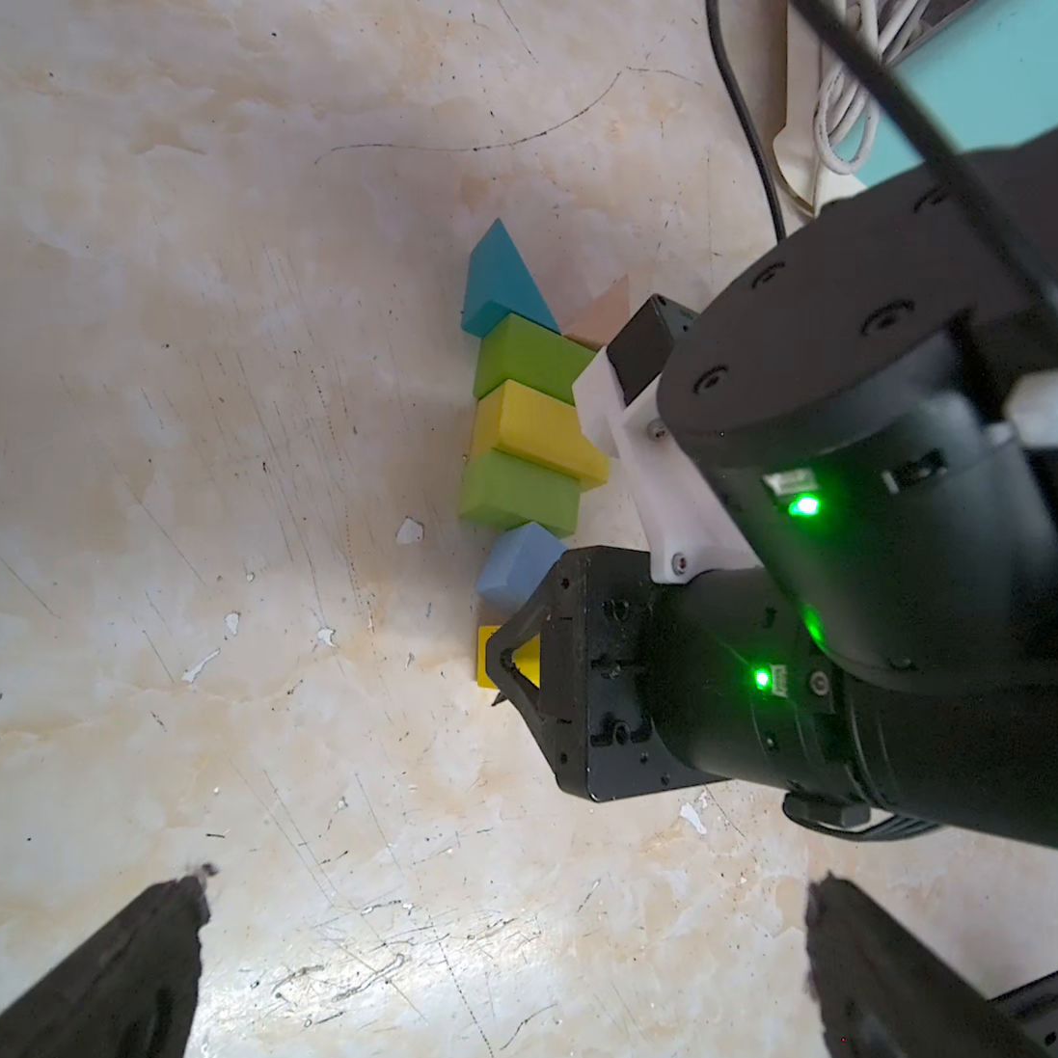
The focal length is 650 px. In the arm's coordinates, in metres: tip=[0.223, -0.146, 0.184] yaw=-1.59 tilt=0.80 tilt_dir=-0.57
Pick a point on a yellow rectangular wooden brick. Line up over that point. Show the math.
Yellow rectangular wooden brick: pixel (527, 423)
Spot straight below the gripper: (276, 781)
Gap right in the image ≈ 0.093 m
Gap up in the image ≈ 0.139 m
Image right, in the arm's axes = (cos(yaw), sin(yaw)) = (cos(-1.59), sin(-1.59)) = (-0.019, -1.000)
Image up, in the arm's axes = (-sin(yaw), cos(yaw)) = (1.000, -0.019)
Move = gap right × image right + gap up × image up = 0.093 × (-0.019, -1.000) + 0.139 × (1.000, -0.019) = (0.137, -0.096) m
New position = tip + move = (0.223, -0.146) + (0.137, -0.096) = (0.360, -0.242) m
Distance to move = √(0.137² + (-0.096)²) = 0.167 m
Already lined up (within 0.02 m)? 0.167 ≥ 0.02, so no
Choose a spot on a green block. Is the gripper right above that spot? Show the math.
Green block: pixel (514, 492)
Spot straight below the gripper: (276, 781)
Gap right in the image ≈ 0.090 m
Gap up in the image ≈ 0.111 m
Image right, in the arm's axes = (cos(yaw), sin(yaw)) = (cos(-1.59), sin(-1.59)) = (-0.019, -1.000)
Image up, in the arm's axes = (-sin(yaw), cos(yaw)) = (1.000, -0.019)
Move = gap right × image right + gap up × image up = 0.090 × (-0.019, -1.000) + 0.111 × (1.000, -0.019) = (0.109, -0.092) m
New position = tip + move = (0.223, -0.146) + (0.109, -0.092) = (0.332, -0.238) m
Distance to move = √(0.109² + (-0.092)²) = 0.143 m
Lined up (within 0.02 m)? 0.143 ≥ 0.02, so no
